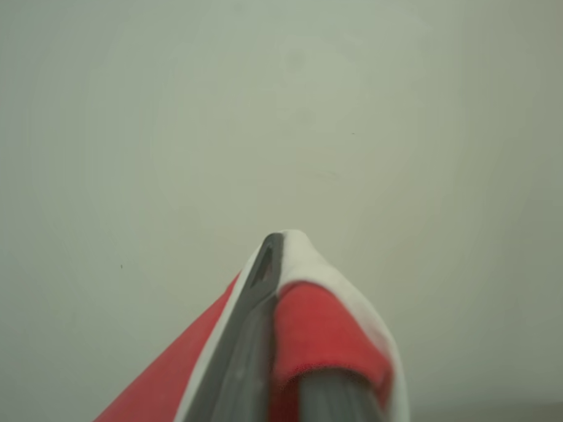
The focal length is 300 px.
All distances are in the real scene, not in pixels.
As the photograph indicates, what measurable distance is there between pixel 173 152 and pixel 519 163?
28.75 inches

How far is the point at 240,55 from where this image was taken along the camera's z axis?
607mm

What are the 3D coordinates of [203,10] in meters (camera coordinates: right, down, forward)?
(-0.154, -0.391, 0.607)

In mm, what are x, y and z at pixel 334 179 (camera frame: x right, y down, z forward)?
(107, -65, 620)

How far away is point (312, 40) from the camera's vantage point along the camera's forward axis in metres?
0.577

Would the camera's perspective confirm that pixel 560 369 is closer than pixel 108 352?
No

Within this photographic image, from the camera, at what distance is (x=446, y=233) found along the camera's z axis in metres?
0.663

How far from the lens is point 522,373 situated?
2.380 feet

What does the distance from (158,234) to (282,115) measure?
1.171 feet

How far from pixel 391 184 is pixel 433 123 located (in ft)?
0.564

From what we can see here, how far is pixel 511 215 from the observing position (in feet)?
1.967

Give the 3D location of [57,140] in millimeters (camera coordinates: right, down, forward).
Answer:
(-445, -140, 607)

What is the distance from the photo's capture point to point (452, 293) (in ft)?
2.298

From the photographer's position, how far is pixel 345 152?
595mm

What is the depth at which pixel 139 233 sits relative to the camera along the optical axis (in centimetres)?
63.1

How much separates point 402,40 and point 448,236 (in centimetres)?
42.9

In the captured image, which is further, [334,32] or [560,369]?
[560,369]

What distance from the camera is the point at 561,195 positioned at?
59.1 cm

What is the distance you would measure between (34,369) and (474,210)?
96.9 centimetres

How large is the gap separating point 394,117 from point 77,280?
72.4 centimetres
